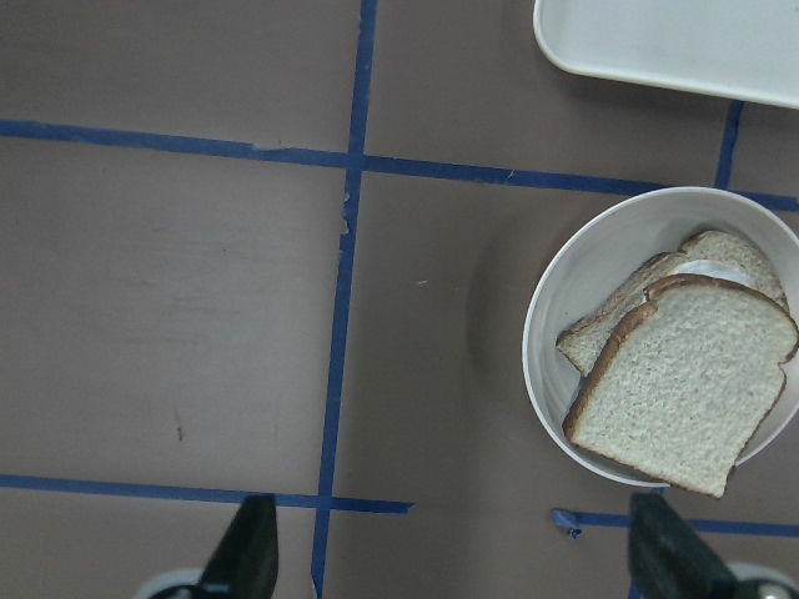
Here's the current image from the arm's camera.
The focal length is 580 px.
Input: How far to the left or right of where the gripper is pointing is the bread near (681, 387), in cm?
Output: 16.2 cm right or so.
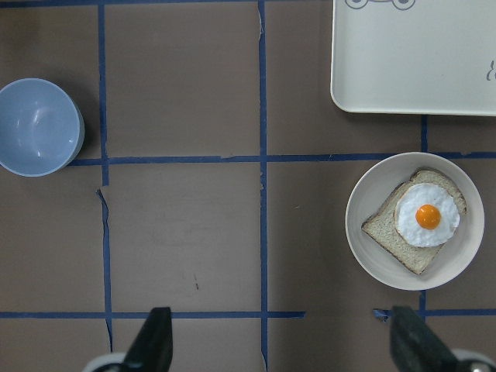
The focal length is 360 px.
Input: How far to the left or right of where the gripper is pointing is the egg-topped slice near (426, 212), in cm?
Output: 23.4 cm right or so.
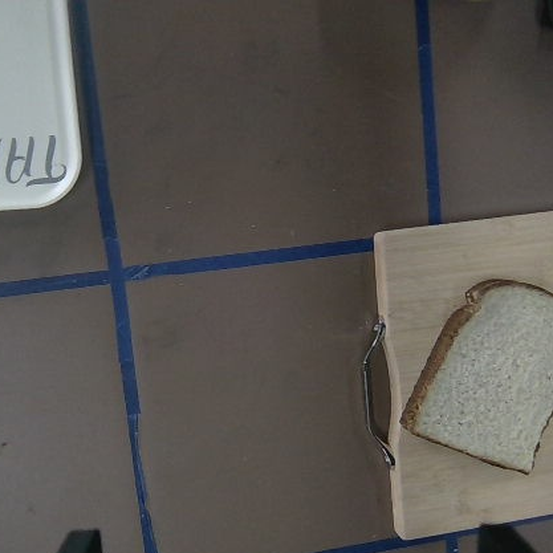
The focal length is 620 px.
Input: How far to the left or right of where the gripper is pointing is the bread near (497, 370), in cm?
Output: 17.6 cm right or so.
